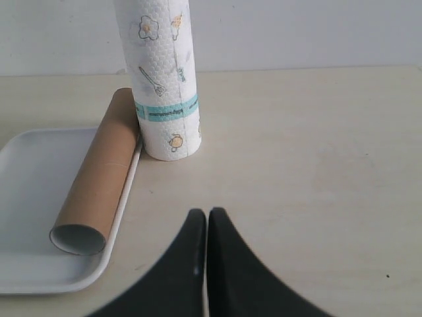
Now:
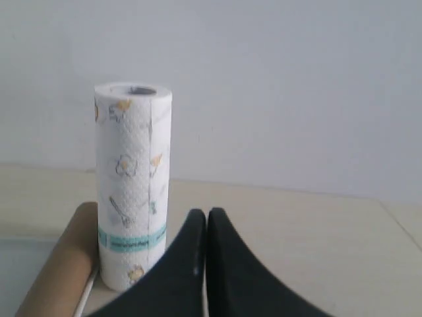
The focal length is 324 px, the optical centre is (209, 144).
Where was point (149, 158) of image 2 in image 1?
[169, 19]
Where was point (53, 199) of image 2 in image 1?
[91, 98]
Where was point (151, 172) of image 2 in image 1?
[174, 35]
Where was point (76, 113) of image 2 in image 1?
[95, 12]
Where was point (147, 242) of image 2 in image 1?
[181, 110]
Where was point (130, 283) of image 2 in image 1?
[172, 151]
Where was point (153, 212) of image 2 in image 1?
[183, 80]
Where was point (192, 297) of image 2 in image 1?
on the gripper
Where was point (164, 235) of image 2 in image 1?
[196, 106]
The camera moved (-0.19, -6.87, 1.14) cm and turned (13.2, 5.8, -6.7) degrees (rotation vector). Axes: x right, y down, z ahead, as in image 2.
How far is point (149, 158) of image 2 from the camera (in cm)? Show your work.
Same point in image 1: (169, 19)
Lens distortion: small
Without the rotation = (169, 19) rotated by (-13.2, -5.8, 6.7) degrees = (149, 92)
Parallax in y = 92 - 158 = -66 px
Pixels from centre = 92 - 144 = -52 px
Depth = (focal length · move down - pixels from centre · move ahead) / parallax = (324 · (-6.87) - (-52) · 1.14) / (-66) = (-2225.88 - (-59.28)) / (-66) = -2166.6 / (-66) = 32.8 cm
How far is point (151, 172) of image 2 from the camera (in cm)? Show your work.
Same point in image 1: (174, 35)
Lens distortion: small
Without the rotation = (174, 35) rotated by (-13.2, -5.8, 6.7) degrees = (151, 107)
Parallax in y = 107 - 172 = -65 px
Pixels from centre = 107 - 144 = -37 px
Depth = (focal length · move down - pixels from centre · move ahead) / parallax = (324 · (-6.87) - (-37) · 1.14) / (-65) = (-2225.88 - (-42.18)) / (-65) = -2183.7 / (-65) = 33.6 cm
